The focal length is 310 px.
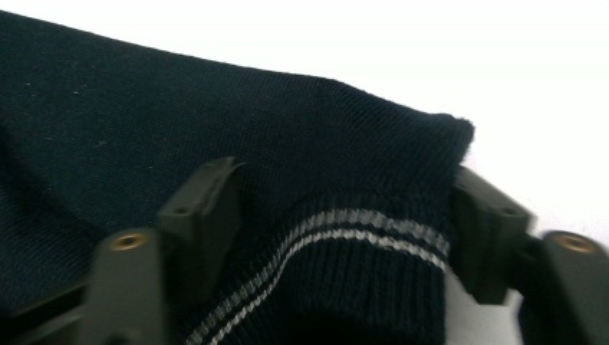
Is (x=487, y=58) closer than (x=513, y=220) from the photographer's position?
No

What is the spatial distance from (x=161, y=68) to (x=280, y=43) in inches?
2.27

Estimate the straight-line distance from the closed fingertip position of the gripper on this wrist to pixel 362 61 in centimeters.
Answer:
7.2

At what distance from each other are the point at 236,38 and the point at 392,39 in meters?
0.08

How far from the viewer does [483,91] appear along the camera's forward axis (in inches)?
5.45

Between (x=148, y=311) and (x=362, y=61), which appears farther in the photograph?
(x=362, y=61)

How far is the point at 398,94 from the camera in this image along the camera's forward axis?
0.14 m

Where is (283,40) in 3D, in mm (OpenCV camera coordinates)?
(-10, -65, 155)

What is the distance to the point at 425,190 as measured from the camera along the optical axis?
0.08m

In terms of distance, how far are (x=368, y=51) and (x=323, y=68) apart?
24 mm

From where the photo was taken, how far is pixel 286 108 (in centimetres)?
10.4

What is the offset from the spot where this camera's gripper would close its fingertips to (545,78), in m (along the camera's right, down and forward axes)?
(0.101, -0.049, 0.028)

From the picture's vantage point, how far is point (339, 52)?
15.1cm

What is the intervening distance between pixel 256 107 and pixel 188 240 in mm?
54

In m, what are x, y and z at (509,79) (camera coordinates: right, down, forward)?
(0.093, -0.042, 0.141)

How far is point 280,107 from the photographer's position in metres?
0.10

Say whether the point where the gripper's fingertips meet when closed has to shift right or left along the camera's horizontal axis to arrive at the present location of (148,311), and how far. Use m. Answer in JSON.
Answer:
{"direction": "left", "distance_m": 0.035}

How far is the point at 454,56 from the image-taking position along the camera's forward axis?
0.486 ft

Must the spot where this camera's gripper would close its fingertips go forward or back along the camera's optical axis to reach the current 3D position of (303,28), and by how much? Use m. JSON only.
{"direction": "forward", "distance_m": 0.047}

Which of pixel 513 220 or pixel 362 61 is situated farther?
pixel 362 61

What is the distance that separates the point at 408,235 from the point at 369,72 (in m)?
0.09

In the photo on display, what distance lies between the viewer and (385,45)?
152mm

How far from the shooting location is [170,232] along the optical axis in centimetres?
7.0

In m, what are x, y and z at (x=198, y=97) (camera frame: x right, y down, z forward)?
(-0.040, -0.028, 0.118)
